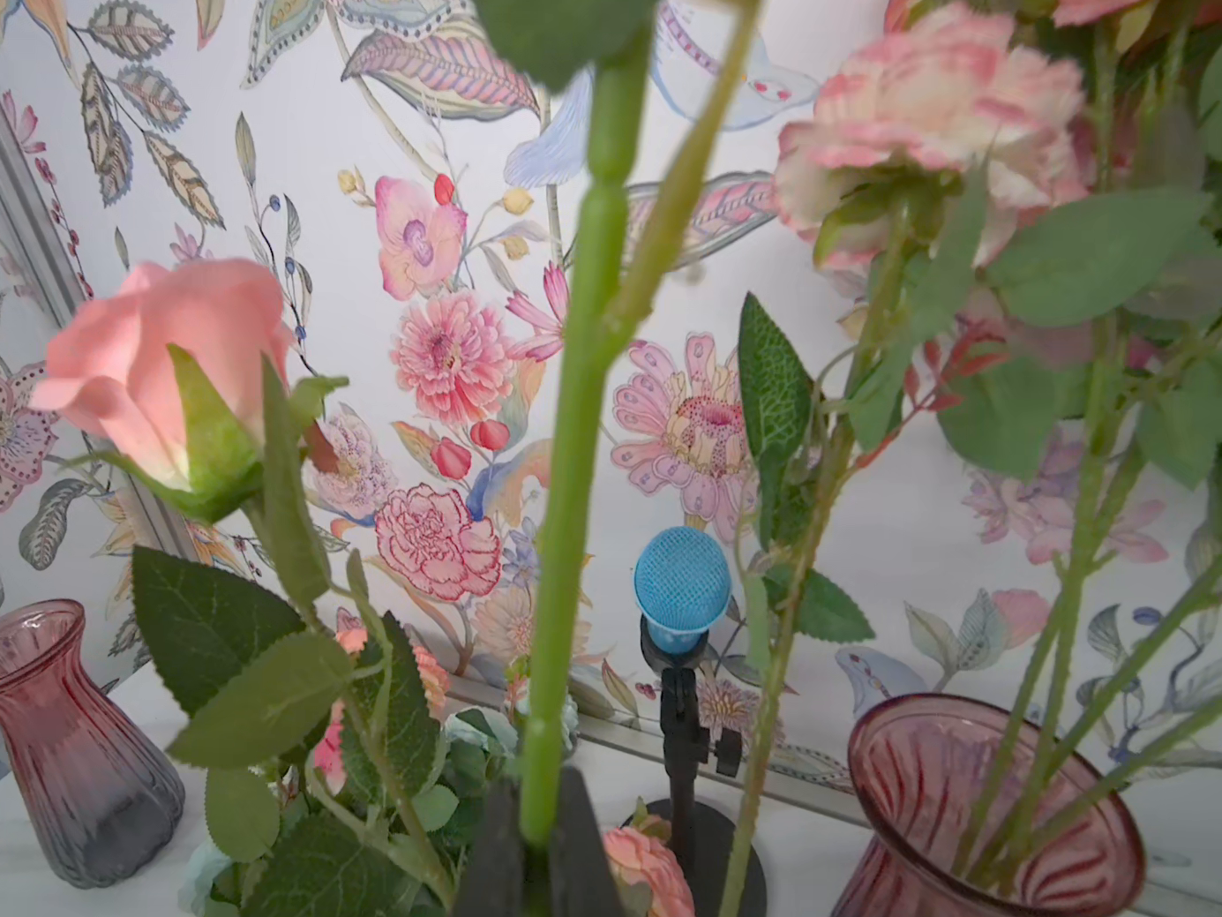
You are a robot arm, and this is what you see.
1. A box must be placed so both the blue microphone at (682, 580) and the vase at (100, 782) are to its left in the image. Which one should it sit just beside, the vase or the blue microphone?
the blue microphone
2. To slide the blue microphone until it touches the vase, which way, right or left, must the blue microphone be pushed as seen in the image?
left
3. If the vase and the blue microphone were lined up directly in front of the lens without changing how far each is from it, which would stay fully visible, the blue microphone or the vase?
the blue microphone
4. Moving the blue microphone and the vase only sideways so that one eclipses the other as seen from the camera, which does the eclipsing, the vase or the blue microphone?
the blue microphone
